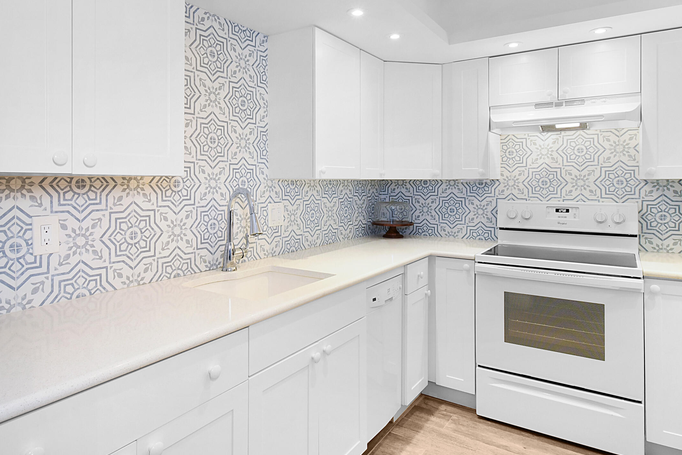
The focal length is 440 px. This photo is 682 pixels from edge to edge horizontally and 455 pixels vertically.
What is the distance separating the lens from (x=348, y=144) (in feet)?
8.62

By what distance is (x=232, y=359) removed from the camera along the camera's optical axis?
1.35 meters

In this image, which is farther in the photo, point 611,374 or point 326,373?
point 611,374

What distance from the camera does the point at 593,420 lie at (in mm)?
2389

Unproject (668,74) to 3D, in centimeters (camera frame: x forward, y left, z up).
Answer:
(242, -175, 83)

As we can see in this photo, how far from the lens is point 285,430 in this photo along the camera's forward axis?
5.25ft

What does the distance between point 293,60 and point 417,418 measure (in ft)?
7.04

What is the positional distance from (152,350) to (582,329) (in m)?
2.14

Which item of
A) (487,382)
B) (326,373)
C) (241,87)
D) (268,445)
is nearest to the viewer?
(268,445)

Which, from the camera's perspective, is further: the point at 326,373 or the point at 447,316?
the point at 447,316

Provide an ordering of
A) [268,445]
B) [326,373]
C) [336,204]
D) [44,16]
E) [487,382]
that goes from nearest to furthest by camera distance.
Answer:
[44,16] < [268,445] < [326,373] < [487,382] < [336,204]

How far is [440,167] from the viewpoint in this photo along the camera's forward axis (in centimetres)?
312

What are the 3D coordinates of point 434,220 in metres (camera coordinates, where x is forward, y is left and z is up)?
(3.54, -0.73, 0.07)

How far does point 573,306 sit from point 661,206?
963 mm

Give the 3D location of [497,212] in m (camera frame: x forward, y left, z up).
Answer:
(3.19, -1.09, 0.11)

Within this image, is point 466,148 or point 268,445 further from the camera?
point 466,148

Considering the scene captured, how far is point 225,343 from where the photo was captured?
1325 millimetres

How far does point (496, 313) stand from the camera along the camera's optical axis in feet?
8.51

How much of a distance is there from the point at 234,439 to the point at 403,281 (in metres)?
1.32

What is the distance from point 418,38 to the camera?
2510mm

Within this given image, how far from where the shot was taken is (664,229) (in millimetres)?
2776

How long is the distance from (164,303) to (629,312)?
215 cm

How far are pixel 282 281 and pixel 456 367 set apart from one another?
49.8 inches
